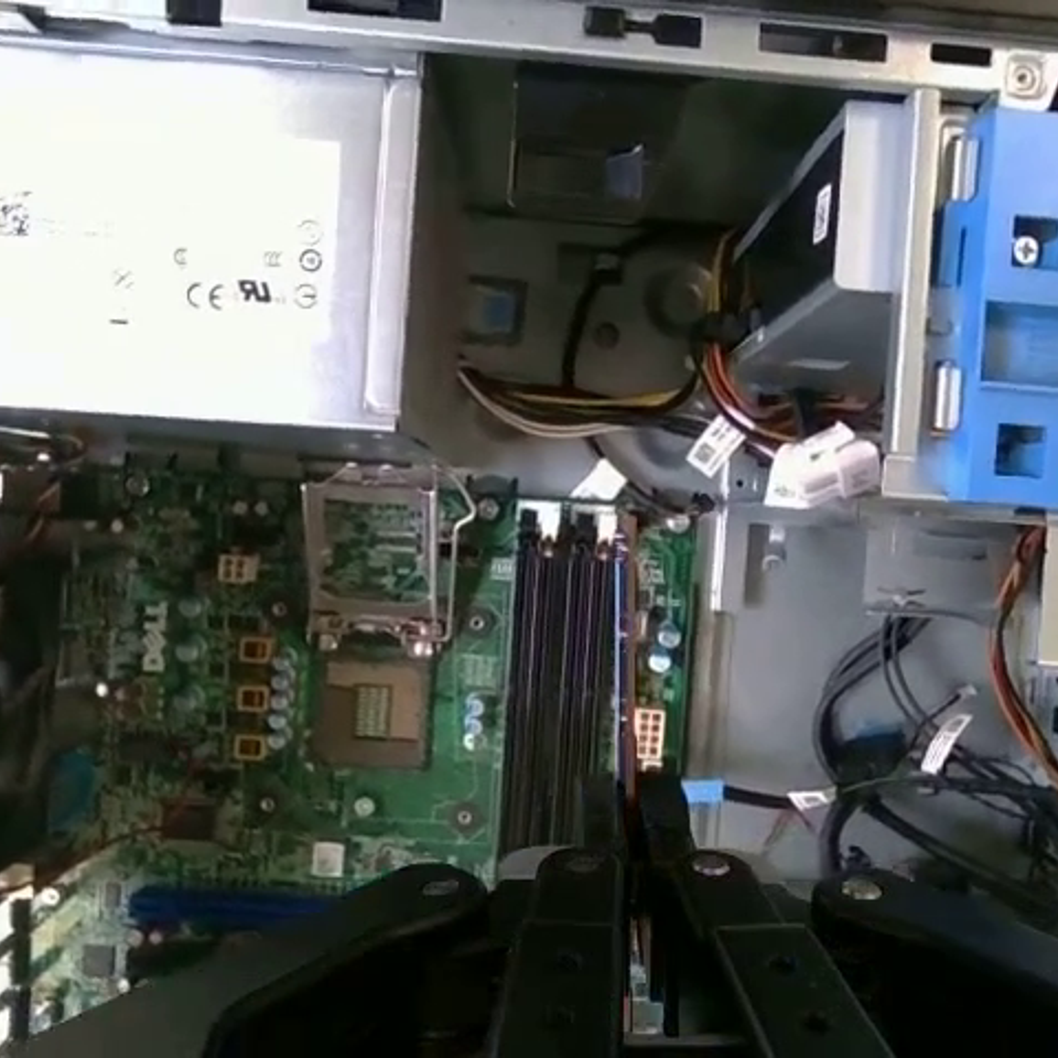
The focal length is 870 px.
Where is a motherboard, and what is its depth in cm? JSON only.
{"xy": [289, 651], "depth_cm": 32.9}
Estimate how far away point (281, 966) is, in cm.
8.7
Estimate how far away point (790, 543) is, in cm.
35.1
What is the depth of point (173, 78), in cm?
18.3
